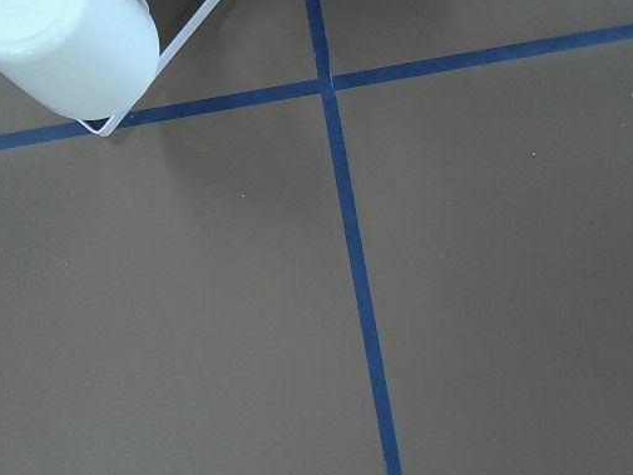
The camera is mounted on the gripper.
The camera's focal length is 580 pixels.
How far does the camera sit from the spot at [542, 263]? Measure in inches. The spot at [542, 263] has a depth from the camera of 15.3 in.
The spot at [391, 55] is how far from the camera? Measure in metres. The camera is separated from the spot at [391, 55] by 0.387 m.
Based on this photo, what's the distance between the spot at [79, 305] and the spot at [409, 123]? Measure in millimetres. Measured point to point, the spot at [79, 305] and the spot at [409, 123] are 252 mm apart.
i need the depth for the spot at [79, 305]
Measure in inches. The spot at [79, 305] has a depth from the camera of 15.3 in.
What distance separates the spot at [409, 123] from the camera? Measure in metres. The camera is separated from the spot at [409, 123] by 0.388 m.
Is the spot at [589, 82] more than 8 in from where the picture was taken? yes
